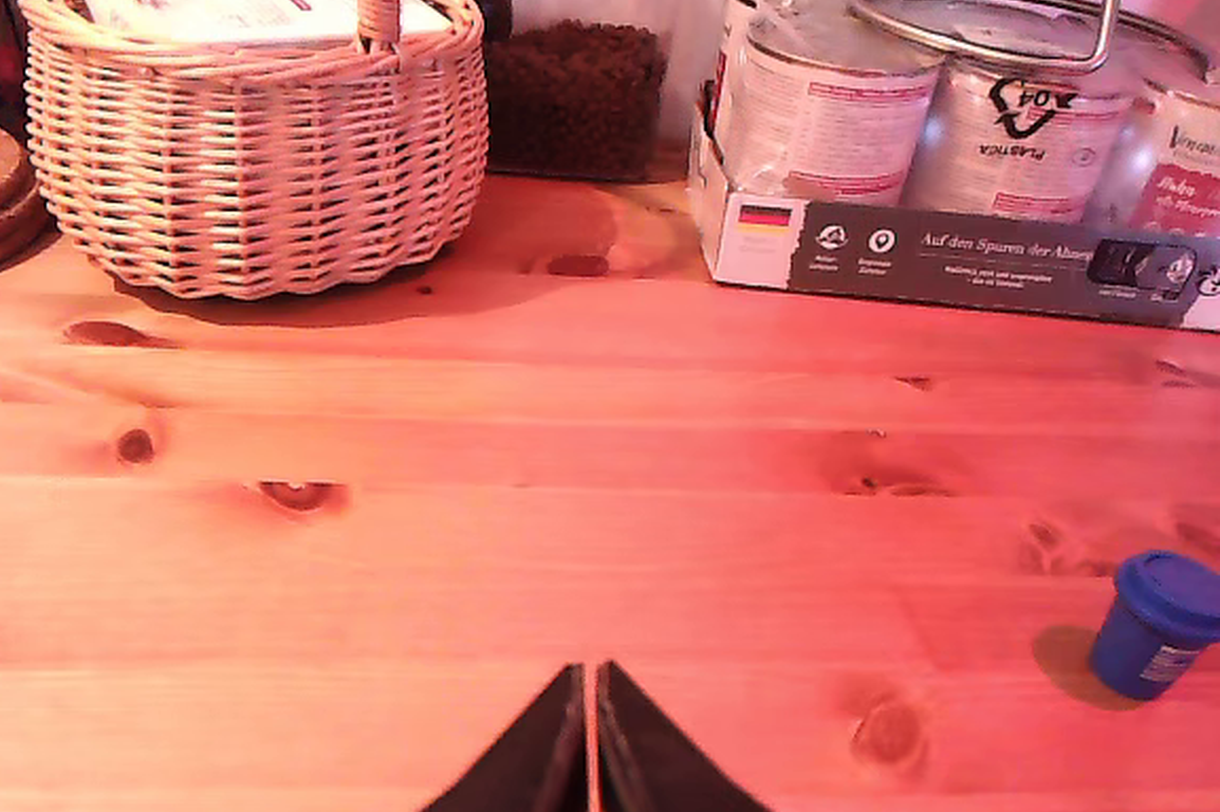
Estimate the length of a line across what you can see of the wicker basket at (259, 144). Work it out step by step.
Actual span: about 19.4 cm
Edge pixels: (30, 147), (487, 125)
Apparent span = sqrt((487 - 30)^2 + (147 - 125)^2) = 458 px
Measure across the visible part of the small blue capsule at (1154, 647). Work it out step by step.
Actual span: about 4.8 cm
Edge pixels: (1138, 698), (1183, 557)
Apparent span = sqrt((1183 - 1138)^2 + (698 - 557)^2) = 148 px
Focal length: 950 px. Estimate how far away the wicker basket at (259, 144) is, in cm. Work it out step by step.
Depth = focal length * actual span / apparent span = 950 * 19.4 / 458 = 40.2 cm
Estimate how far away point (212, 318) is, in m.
0.407
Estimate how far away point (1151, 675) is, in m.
0.295
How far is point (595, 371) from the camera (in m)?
0.410
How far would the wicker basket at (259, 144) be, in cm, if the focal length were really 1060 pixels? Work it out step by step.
Depth = focal length * actual span / apparent span = 1060 * 19.4 / 458 = 44.9 cm
